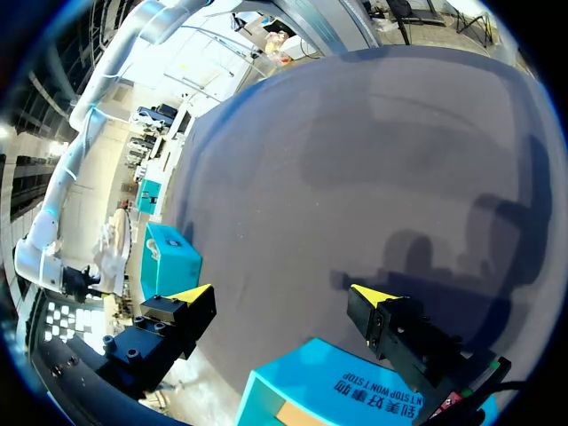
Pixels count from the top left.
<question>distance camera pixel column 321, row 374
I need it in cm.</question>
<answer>approx. 16.7 centimeters</answer>
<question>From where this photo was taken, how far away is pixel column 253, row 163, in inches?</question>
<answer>approx. 17.9 inches</answer>
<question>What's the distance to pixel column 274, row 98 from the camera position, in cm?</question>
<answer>approx. 46.5 centimeters</answer>
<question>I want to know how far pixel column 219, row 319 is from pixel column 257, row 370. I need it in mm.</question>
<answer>approx. 321 millimeters</answer>
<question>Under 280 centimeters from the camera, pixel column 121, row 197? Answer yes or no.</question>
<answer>no</answer>
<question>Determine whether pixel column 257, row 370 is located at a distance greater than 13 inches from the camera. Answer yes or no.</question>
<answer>no</answer>
